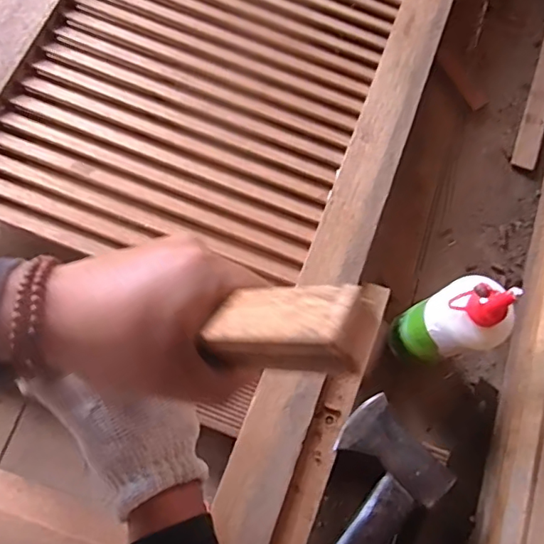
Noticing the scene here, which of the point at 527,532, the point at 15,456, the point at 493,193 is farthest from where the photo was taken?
the point at 493,193

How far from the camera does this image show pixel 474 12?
0.76 metres

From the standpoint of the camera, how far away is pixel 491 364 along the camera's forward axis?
623 millimetres

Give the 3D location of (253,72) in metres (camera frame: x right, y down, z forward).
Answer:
(-0.023, -0.246, 0.638)

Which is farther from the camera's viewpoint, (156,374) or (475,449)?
(475,449)

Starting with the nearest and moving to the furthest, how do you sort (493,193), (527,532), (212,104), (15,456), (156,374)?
(156,374) < (527,532) < (15,456) < (212,104) < (493,193)

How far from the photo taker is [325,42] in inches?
25.53

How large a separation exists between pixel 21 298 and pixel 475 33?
766 mm

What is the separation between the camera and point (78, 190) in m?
0.57

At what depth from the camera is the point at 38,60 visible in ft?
2.03

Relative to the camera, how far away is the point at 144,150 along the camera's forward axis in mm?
596

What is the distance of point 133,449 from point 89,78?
461 millimetres

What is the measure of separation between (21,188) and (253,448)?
36.7 centimetres

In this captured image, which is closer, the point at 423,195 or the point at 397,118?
the point at 397,118

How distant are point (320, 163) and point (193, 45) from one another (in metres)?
0.22

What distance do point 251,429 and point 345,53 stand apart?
0.46 metres

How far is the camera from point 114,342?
241 mm

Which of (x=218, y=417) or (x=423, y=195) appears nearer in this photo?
(x=218, y=417)

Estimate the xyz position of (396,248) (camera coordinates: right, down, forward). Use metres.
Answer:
(0.159, -0.030, 0.653)

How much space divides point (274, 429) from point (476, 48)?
627 millimetres

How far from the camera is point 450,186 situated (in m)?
0.68

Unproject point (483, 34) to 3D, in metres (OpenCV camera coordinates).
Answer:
(0.319, -0.358, 0.765)

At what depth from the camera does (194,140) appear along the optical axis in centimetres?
60.5
